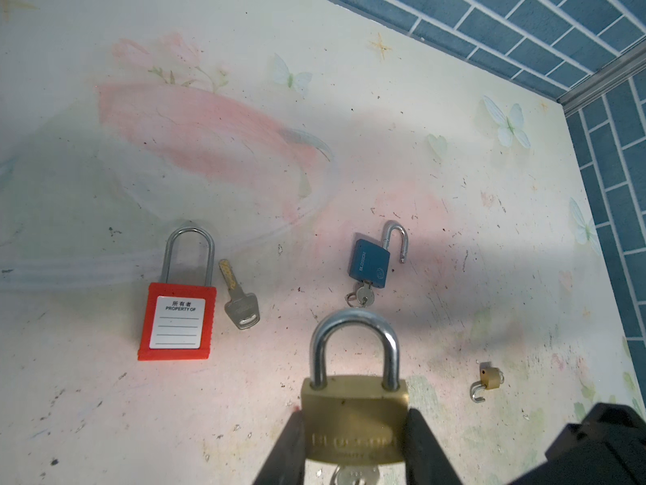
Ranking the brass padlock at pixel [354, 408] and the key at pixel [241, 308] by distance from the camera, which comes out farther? the key
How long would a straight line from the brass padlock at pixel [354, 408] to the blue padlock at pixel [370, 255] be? 0.180 m
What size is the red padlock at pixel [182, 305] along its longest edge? 0.088 m
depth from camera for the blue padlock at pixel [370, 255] 0.260 m
